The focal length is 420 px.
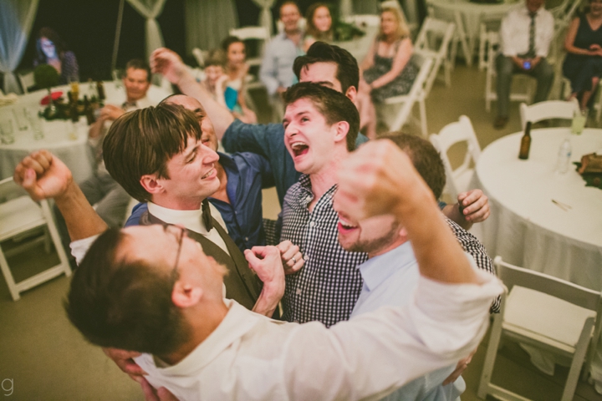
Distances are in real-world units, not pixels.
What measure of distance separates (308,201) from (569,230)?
1392 mm

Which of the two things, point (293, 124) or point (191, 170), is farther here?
point (293, 124)

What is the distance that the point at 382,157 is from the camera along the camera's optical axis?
48cm

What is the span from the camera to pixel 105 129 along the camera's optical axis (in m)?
3.14

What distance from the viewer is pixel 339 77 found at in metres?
1.90

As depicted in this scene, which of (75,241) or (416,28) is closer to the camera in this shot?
(75,241)

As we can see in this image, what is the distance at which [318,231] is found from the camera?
1.36 m

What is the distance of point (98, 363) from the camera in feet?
8.30

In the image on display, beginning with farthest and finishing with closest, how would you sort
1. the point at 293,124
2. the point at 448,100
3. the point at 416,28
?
the point at 416,28
the point at 448,100
the point at 293,124

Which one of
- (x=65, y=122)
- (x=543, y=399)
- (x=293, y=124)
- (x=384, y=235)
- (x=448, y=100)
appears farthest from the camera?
(x=448, y=100)

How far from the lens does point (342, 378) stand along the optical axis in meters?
0.65

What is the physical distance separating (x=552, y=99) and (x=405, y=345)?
20.6ft

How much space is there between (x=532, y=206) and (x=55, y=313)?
10.2ft

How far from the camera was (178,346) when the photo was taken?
75cm

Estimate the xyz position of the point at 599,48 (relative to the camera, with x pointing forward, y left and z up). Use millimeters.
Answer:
(4641, -3329, 1695)

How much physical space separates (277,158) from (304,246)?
1.90 feet

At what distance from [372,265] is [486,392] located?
1.59 m

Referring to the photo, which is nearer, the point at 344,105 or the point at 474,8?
the point at 344,105

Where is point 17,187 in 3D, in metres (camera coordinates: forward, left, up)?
(2.89, 1.97, 0.09)

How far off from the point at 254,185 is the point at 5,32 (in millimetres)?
5138

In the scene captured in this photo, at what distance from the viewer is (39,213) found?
3.05 meters

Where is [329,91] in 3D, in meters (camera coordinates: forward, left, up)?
(1.60, -0.11, 0.42)

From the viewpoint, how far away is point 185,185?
1.27 m
